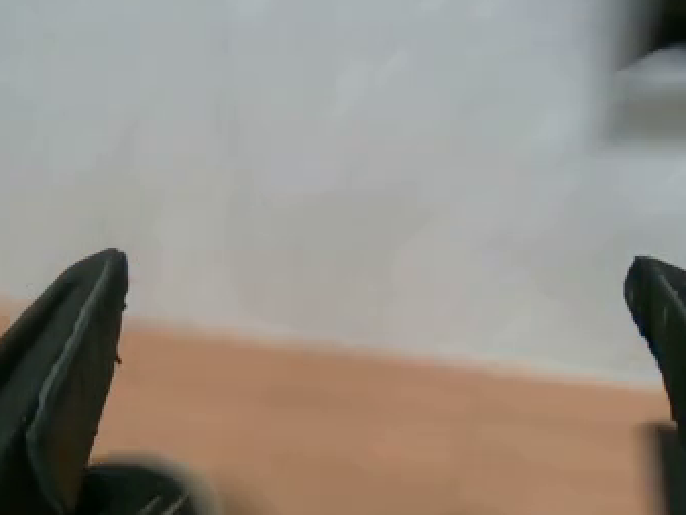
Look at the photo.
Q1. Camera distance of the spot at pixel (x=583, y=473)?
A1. 65.5 centimetres

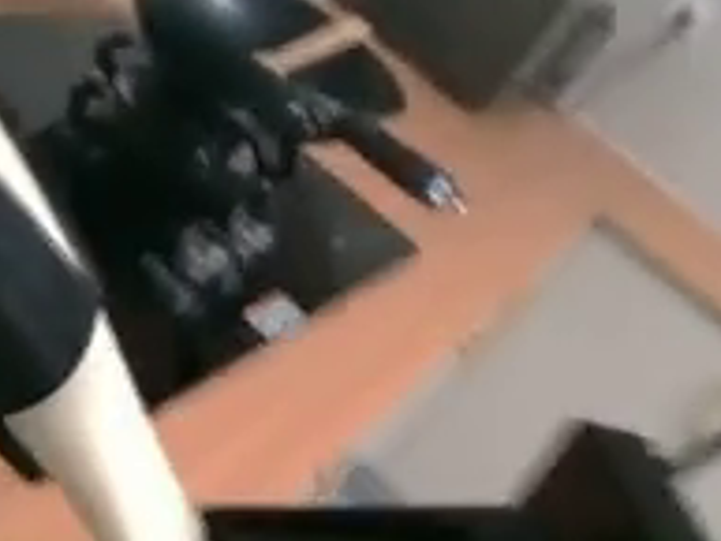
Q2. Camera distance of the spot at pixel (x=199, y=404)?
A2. 72.6 centimetres

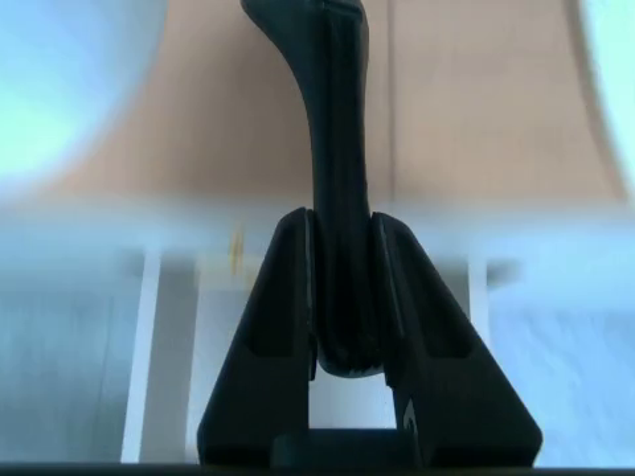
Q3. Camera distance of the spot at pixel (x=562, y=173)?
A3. 17.6 centimetres

